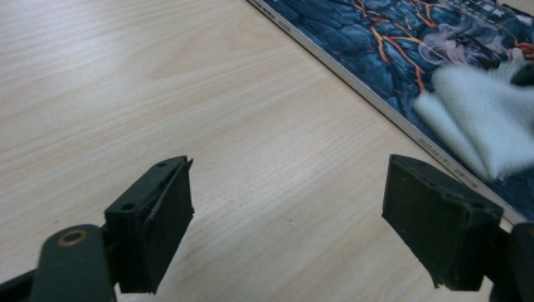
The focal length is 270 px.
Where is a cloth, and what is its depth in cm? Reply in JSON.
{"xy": [477, 110], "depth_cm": 15.0}
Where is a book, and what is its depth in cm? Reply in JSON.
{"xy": [380, 40], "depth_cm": 19.7}
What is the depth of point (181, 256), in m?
0.115
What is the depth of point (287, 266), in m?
0.119
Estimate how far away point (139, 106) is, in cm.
15.1
